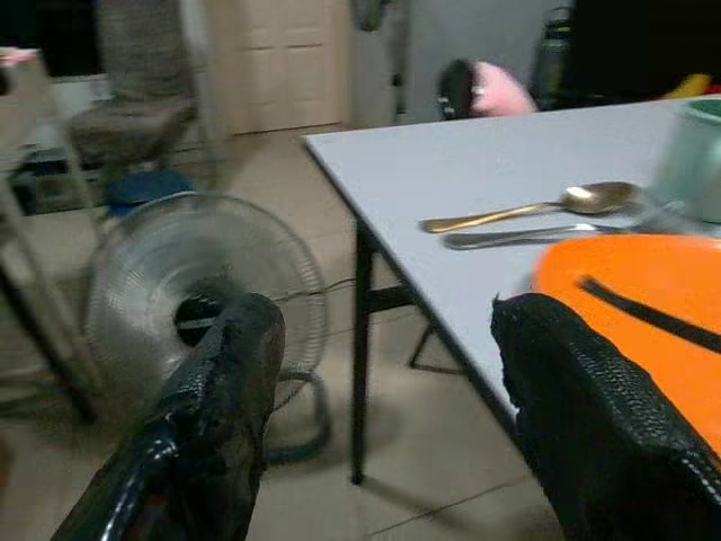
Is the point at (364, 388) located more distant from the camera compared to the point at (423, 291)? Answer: Yes
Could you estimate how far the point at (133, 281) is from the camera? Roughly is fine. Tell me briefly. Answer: 85 centimetres or so.
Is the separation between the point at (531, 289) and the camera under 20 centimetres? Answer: No
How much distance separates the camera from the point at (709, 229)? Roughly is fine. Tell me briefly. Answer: Looks like 36 centimetres.
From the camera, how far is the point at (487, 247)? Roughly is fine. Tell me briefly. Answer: 35 centimetres.
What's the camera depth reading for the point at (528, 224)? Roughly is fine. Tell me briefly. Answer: Around 37 centimetres.
